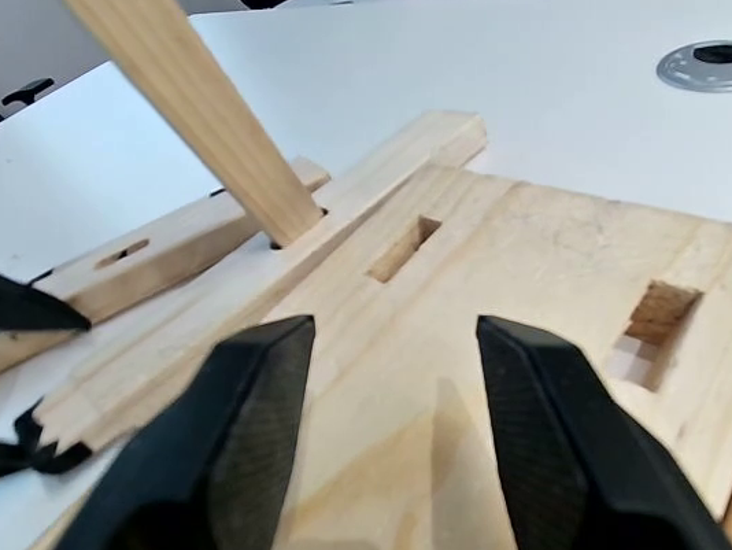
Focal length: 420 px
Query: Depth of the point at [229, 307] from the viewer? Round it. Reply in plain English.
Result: The camera sees the point at [229, 307] at a depth of 16 centimetres.
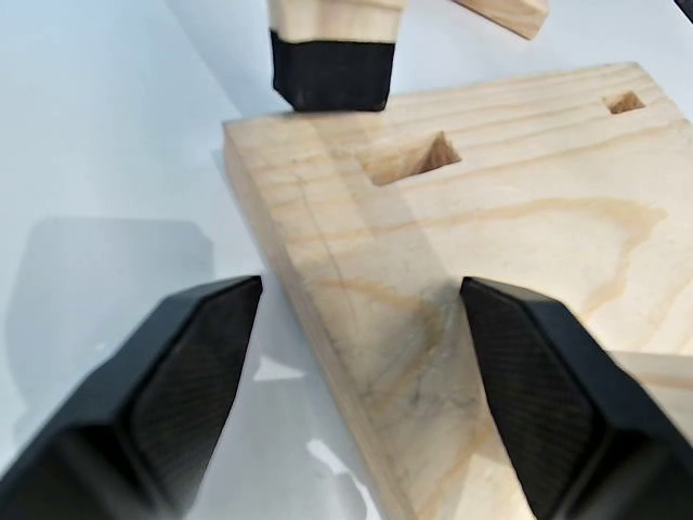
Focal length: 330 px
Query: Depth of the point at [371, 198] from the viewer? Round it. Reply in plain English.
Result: The camera sees the point at [371, 198] at a depth of 11 centimetres.
